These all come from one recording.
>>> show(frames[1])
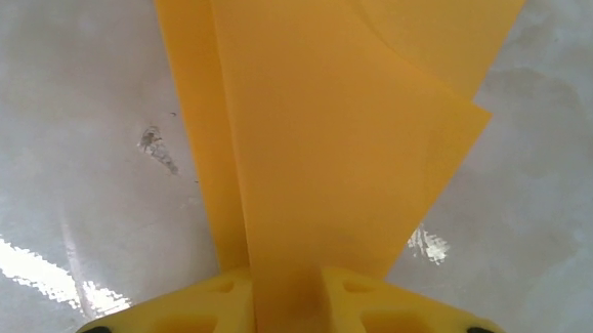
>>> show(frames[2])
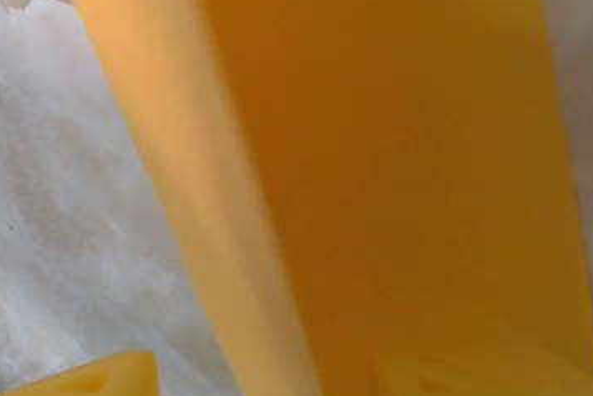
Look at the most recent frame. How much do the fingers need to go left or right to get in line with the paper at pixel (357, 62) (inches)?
right: 0.5

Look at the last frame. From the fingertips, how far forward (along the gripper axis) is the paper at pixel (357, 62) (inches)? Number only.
0.7

